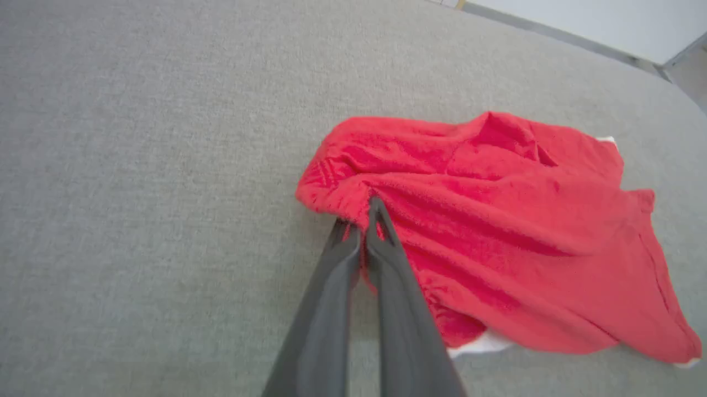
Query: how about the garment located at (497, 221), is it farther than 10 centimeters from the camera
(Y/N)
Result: Y
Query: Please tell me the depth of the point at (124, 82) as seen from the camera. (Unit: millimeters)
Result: 191 millimeters
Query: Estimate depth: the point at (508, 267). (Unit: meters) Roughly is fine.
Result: 0.18 meters
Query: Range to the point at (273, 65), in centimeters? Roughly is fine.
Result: 22 centimeters
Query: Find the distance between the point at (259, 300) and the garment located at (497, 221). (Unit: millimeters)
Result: 151 millimeters
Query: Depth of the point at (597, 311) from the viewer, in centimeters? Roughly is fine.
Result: 20 centimeters
